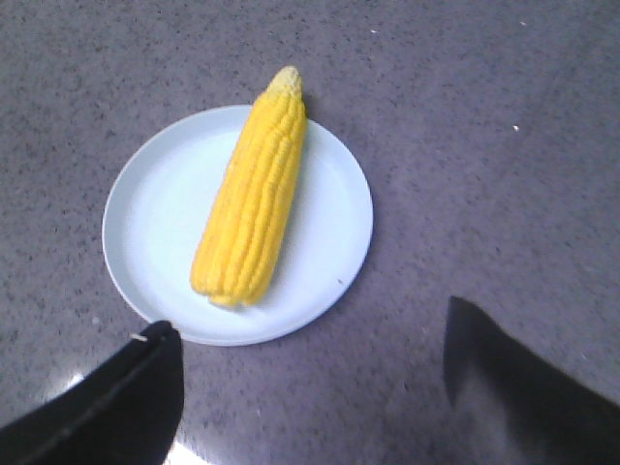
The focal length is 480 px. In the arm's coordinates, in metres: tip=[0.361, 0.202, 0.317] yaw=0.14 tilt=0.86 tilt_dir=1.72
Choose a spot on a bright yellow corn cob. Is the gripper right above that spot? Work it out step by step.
Bright yellow corn cob: pixel (237, 252)
Where the gripper would land: (324, 430)
Error right in the image ≈ -0.049 m
Error up in the image ≈ 0.095 m
Image right, in the arm's axes = (cos(yaw), sin(yaw)) = (cos(0.14), sin(0.14)) = (0.990, 0.140)
Image up, in the arm's axes = (-sin(yaw), cos(yaw)) = (-0.140, 0.990)
Move = error right × image right + error up × image up = -0.049 × (0.990, 0.140) + 0.095 × (-0.140, 0.990) = (-0.062, 0.087) m
Target = tip + move = (0.361, 0.202) + (-0.062, 0.087) = (0.299, 0.289) m
Distance to move = √((-0.062)² + 0.087²) = 0.107 m
Lined up (within 0.02 m)? 0.107 ≥ 0.02, so no
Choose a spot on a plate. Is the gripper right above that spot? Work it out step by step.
Plate: pixel (162, 194)
Where the gripper would land: (324, 430)
Error right in the image ≈ -0.115 m
Error up in the image ≈ 0.162 m
Image right, in the arm's axes = (cos(yaw), sin(yaw)) = (cos(0.14), sin(0.14)) = (0.990, 0.140)
Image up, in the arm's axes = (-sin(yaw), cos(yaw)) = (-0.140, 0.990)
Move = error right × image right + error up × image up = -0.115 × (0.990, 0.140) + 0.162 × (-0.140, 0.990) = (-0.137, 0.144) m
Target = tip + move = (0.361, 0.202) + (-0.137, 0.144) = (0.224, 0.346) m
Distance to move = √((-0.137)² + 0.144²) = 0.199 m
Lined up (within 0.02 m)? 0.199 ≥ 0.02, so no
